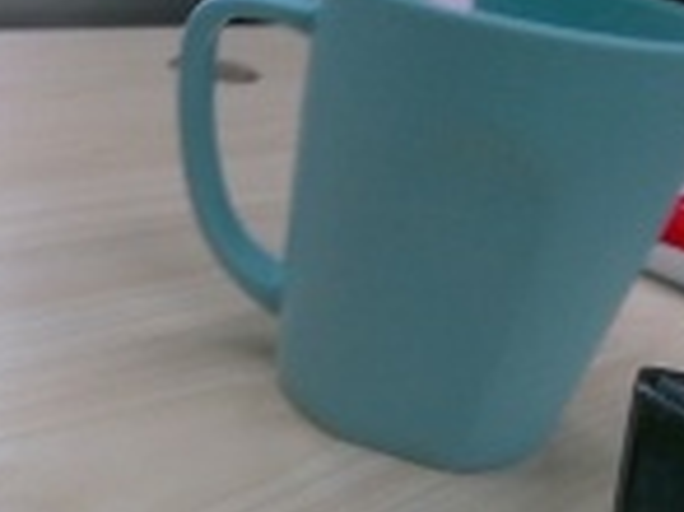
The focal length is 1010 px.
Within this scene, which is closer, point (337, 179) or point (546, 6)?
point (337, 179)

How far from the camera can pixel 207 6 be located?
9.41 inches

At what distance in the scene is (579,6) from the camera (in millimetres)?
268

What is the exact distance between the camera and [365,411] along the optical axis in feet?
0.778

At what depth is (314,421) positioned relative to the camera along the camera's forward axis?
246 millimetres

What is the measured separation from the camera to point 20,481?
7.79 inches

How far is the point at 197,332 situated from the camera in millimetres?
274

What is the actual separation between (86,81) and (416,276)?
0.975 ft

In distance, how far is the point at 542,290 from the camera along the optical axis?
0.219m

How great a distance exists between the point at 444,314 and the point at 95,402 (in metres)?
0.082

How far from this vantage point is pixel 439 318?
22.2 centimetres

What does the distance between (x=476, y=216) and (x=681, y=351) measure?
15.0 centimetres

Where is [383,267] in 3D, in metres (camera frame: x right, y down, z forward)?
(0.008, 0.003, 0.221)

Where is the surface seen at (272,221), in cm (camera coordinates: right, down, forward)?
(-2.6, -1.2, 36.2)

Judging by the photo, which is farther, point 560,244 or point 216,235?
point 216,235

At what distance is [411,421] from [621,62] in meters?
0.087

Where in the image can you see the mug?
(467,202)

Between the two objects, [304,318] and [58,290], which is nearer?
[304,318]
